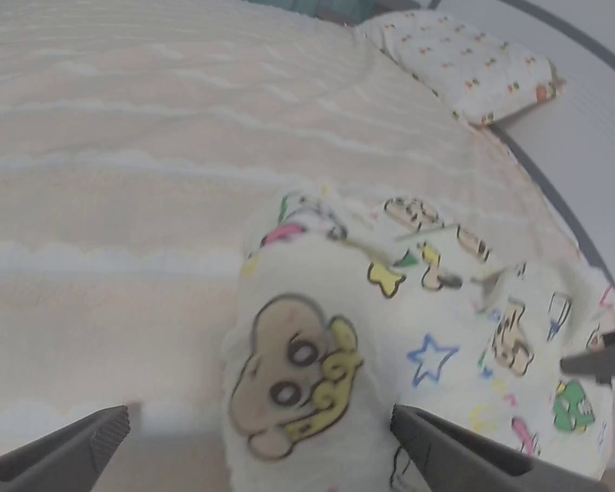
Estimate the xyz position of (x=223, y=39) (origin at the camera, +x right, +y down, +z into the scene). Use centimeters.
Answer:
(-11.8, -32.9, 37.6)

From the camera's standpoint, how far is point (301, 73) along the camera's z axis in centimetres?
37.1

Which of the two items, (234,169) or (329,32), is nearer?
(234,169)

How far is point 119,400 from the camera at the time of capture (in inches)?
3.26

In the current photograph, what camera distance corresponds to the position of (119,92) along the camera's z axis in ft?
0.656

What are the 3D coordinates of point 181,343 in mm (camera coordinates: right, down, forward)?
(-53, 41, 107)

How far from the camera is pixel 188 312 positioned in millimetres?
116

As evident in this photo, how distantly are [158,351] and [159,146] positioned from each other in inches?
5.72

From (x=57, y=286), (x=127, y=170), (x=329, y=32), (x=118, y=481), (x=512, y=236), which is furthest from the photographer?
(x=329, y=32)

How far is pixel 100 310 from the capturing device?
0.326 feet

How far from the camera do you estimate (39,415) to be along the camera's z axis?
0.210ft

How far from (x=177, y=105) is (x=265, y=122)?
80mm

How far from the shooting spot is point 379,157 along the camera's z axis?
0.294 m

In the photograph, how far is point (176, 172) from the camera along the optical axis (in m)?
0.168

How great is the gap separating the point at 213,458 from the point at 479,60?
101.8 cm

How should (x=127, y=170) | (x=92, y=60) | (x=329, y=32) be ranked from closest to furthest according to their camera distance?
(x=127, y=170) < (x=92, y=60) < (x=329, y=32)

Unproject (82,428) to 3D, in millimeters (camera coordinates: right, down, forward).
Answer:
(-64, 53, 54)

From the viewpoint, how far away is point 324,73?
0.410 metres

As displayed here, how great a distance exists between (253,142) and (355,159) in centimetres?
10.1

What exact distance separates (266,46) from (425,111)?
320 mm

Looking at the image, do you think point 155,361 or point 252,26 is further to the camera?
point 252,26

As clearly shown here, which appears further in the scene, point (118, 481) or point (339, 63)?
point (339, 63)

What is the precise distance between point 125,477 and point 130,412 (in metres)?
0.025
